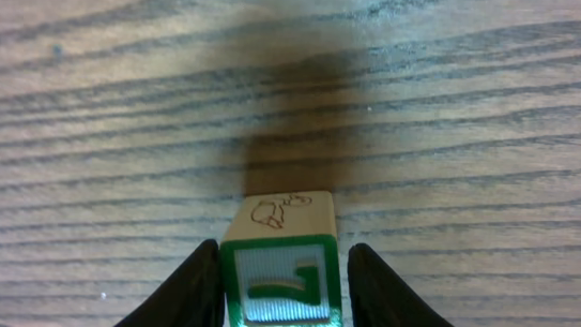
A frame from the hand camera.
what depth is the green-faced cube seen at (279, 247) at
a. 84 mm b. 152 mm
a
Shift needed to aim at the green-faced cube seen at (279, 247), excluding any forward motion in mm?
3 mm to the left, then 11 mm up
